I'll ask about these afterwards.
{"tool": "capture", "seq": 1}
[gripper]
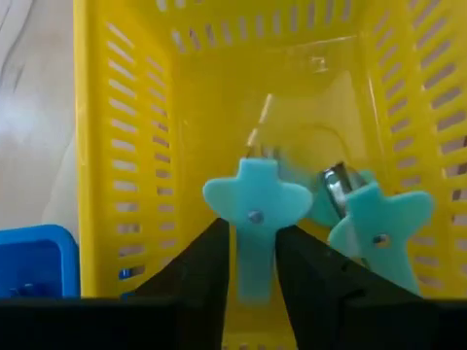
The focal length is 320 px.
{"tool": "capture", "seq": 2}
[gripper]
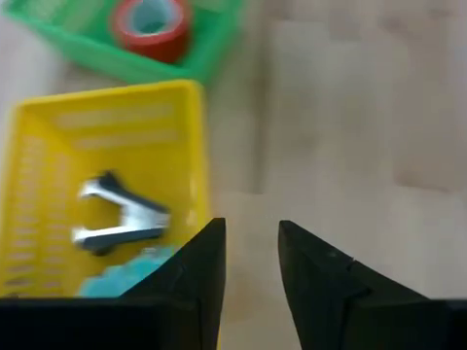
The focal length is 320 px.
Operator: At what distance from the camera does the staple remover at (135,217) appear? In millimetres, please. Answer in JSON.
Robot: {"result_mm": 195}
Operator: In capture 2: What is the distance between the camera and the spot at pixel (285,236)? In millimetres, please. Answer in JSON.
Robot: {"result_mm": 94}
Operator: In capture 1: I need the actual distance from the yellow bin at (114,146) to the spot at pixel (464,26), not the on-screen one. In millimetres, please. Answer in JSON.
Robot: {"result_mm": 105}
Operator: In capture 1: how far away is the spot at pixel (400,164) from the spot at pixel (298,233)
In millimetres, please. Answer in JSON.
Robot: {"result_mm": 55}
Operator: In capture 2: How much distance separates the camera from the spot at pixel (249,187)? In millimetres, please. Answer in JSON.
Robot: {"result_mm": 221}
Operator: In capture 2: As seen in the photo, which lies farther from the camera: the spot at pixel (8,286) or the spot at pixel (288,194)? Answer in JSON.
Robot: {"result": "spot at pixel (288,194)"}
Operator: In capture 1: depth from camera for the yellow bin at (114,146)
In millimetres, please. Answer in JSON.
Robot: {"result_mm": 103}
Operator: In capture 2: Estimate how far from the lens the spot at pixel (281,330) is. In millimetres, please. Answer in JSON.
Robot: {"result_mm": 189}
